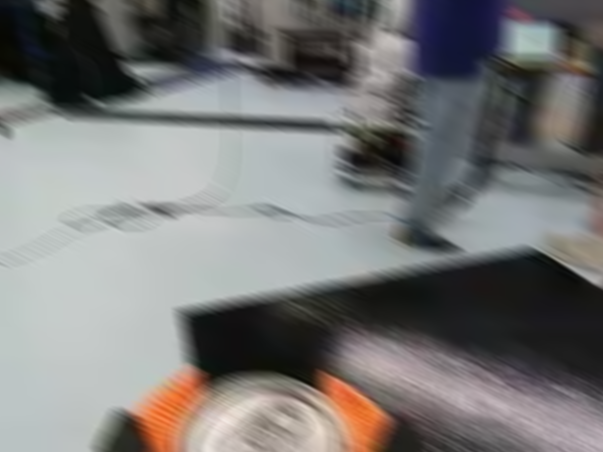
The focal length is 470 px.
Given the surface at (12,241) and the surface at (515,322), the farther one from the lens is the surface at (12,241).
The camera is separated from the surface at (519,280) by fifty-seven centimetres.
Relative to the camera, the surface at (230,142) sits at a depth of four hundred seven centimetres.
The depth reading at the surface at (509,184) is three hundred twenty-seven centimetres.
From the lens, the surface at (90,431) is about one hundred twenty-eight centimetres away.
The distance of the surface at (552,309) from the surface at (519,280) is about six centimetres.
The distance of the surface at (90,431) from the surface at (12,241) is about one hundred fifty-three centimetres.
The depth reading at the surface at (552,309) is fifty-two centimetres.
